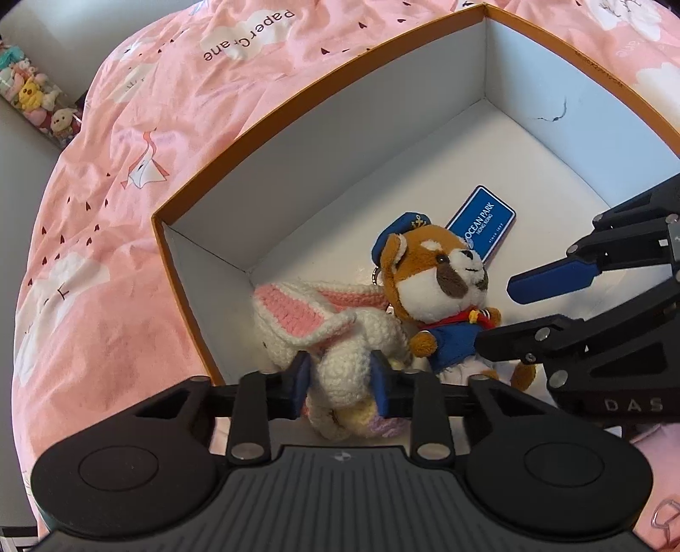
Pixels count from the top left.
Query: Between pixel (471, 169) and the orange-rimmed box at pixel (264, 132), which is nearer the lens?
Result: the orange-rimmed box at pixel (264, 132)
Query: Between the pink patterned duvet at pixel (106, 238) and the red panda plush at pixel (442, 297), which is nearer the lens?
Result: the red panda plush
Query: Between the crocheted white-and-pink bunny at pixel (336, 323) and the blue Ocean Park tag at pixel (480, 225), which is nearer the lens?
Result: the crocheted white-and-pink bunny
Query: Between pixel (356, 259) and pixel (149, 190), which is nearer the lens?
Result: pixel (356, 259)
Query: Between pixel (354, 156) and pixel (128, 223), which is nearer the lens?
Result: pixel (354, 156)
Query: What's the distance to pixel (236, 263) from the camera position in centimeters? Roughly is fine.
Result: about 25 cm
